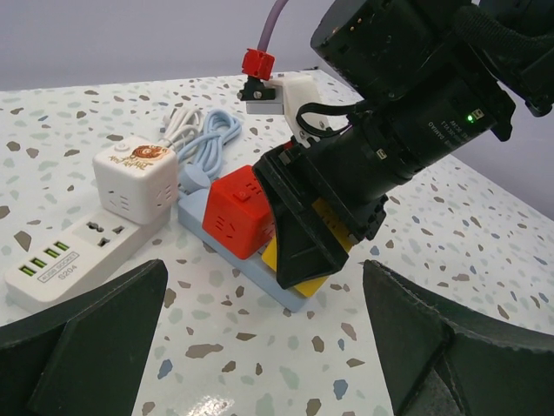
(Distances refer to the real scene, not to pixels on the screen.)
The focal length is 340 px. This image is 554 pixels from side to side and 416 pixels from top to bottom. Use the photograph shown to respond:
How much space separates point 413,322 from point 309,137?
18.7cm

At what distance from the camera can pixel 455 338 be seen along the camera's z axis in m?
0.07

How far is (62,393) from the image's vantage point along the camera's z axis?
77 millimetres

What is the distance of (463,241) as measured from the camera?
50.5 cm

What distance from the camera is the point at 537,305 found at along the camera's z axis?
44.2 cm

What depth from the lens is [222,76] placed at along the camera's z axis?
0.71 meters

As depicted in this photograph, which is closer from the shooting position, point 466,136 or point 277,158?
point 466,136

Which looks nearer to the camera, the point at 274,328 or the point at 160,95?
the point at 274,328

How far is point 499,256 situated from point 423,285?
7.16 inches

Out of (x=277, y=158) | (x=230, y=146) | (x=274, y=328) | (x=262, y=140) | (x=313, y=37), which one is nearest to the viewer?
(x=313, y=37)

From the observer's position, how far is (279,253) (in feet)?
0.94

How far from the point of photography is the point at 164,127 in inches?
19.31

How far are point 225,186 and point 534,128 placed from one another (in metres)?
0.65

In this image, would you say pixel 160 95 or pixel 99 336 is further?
pixel 160 95

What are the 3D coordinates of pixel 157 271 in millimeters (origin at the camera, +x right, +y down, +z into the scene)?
(-48, 26, 138)

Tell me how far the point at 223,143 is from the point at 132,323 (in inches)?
16.62

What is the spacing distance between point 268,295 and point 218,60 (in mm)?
567

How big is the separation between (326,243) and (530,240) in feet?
1.64

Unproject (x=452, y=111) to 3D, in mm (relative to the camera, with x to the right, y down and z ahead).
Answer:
(103, -56, 196)

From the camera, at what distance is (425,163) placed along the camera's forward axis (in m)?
0.22

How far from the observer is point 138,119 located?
0.51m

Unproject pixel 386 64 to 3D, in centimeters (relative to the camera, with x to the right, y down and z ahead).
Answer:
(5.9, -7.7, 18.1)

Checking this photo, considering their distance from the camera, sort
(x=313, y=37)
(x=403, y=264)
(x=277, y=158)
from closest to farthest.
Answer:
(x=313, y=37)
(x=277, y=158)
(x=403, y=264)
